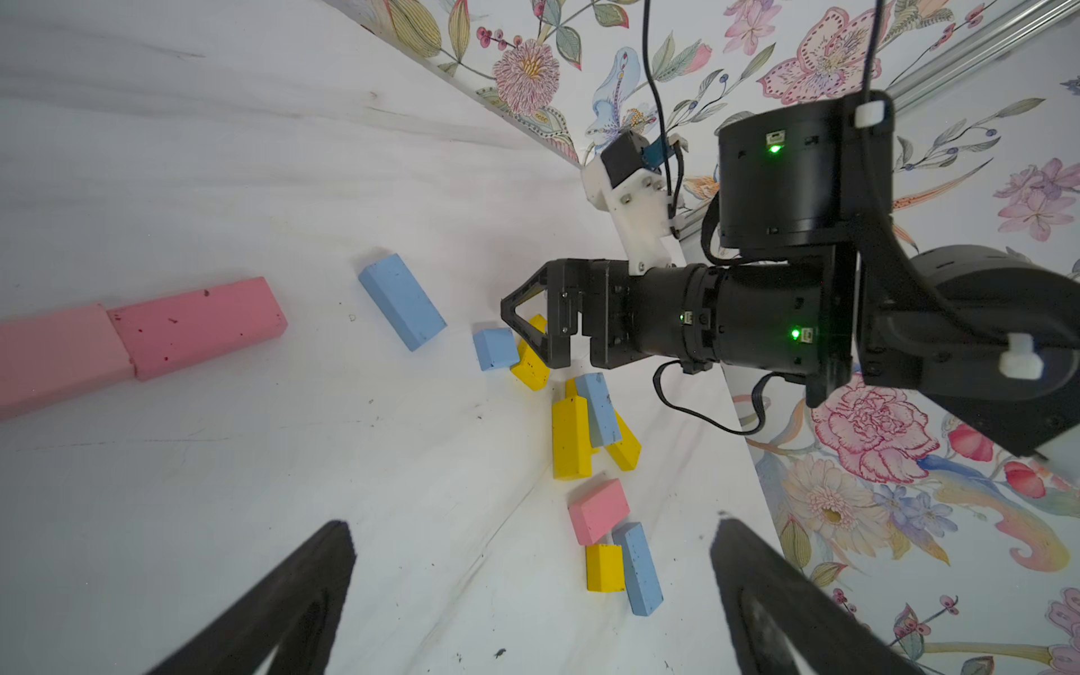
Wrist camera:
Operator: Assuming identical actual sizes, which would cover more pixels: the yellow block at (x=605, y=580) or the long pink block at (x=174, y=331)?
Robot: The long pink block.
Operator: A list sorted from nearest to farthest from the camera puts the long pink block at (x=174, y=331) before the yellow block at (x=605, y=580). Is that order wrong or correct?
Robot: Correct.
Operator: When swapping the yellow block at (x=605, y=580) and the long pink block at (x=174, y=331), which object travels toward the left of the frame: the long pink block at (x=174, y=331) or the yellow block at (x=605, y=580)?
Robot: The yellow block.
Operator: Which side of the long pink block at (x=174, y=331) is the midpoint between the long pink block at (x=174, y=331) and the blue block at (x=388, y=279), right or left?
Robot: Right.
